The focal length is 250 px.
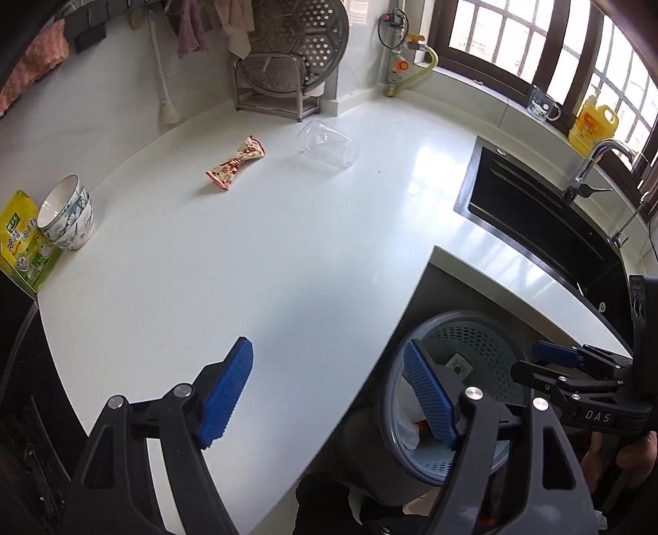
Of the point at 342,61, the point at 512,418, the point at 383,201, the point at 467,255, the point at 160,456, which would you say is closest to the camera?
the point at 512,418

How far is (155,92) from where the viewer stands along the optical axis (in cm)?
32.8

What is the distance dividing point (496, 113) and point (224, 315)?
0.864 meters

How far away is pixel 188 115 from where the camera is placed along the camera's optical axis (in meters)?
0.441

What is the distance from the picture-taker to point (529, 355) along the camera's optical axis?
1.178ft

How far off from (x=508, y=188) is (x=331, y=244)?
62.0 centimetres

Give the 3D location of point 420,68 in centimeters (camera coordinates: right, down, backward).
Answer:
(27.8, -62.5, -52.8)

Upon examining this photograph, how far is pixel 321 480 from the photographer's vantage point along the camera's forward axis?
2.147 ft

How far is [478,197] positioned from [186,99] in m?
0.843

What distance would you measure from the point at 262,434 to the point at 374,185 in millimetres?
371

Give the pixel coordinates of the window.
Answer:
(534, 45)

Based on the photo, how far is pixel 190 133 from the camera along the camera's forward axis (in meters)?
0.469

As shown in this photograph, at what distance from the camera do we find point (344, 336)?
0.251 meters

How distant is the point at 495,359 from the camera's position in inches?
14.27

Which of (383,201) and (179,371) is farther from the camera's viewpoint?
(383,201)

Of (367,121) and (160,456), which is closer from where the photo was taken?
(160,456)

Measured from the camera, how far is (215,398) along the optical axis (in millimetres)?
74

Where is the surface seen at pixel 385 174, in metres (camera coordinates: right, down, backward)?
(0.097, -0.173, -0.398)
